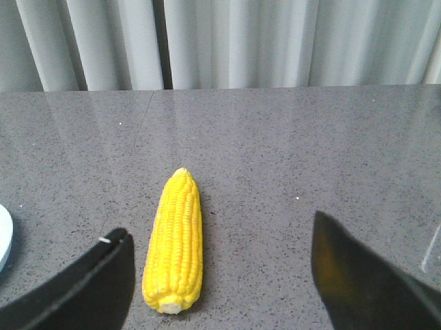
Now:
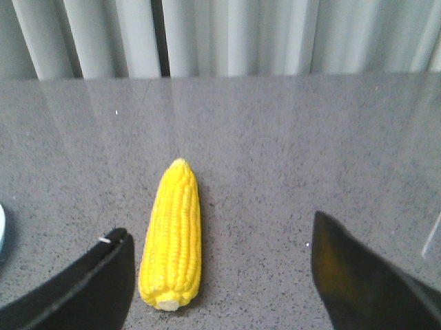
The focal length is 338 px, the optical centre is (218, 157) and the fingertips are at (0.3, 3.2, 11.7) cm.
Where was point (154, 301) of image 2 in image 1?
[157, 304]
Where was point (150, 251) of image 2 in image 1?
[153, 255]
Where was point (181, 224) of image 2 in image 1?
[183, 230]
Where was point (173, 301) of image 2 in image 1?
[175, 304]
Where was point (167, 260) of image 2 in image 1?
[169, 264]
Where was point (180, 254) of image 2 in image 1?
[183, 259]
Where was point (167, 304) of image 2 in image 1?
[169, 306]
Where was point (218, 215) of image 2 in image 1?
[219, 223]
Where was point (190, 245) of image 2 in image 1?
[192, 250]
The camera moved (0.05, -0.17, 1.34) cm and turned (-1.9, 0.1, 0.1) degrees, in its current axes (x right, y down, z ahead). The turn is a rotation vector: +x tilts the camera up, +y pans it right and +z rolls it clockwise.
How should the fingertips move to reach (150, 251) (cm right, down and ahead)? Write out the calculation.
Same point in image 1: (153, 255)
Lens distortion: small
Corrected for the turn = (153, 255) rotated by (1.9, -0.1, -0.1) degrees = (153, 243)
Parallax in y = 243 - 251 = -8 px, too small to triangulate
Depth by eye ~ 28.7 cm
Right of the camera = (x - centre x) * depth / focal length = (150 - 218) * 28.7 / 338 = -5.8 cm
Down from the camera = (y - centre y) * depth / focal length = (251 - 157) * 28.7 / 338 = 8.0 cm
From the fingertips = (right, down, depth) - fingertips = (-5.8, 8.0, 28.7) - (0.3, 3.2, 11.7) = (-6.1, 4.8, 17.0) cm
Between the fingers? no
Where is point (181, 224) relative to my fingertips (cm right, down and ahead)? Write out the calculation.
Same point in image 1: (183, 230)
Lens distortion: small
Corrected for the turn = (183, 230) rotated by (1.9, -0.1, -0.1) degrees = (183, 218)
Parallax in y = 218 - 224 = -6 px, too small to triangulate
Depth by eye ~ 30.6 cm
Right of the camera = (x - centre x) * depth / focal length = (181 - 218) * 30.6 / 338 = -3.3 cm
Down from the camera = (y - centre y) * depth / focal length = (224 - 157) * 30.6 / 338 = 6.1 cm
From the fingertips = (right, down, depth) - fingertips = (-3.3, 6.1, 30.6) - (0.3, 3.2, 11.7) = (-3.6, 2.9, 18.9) cm
Between the fingers? no
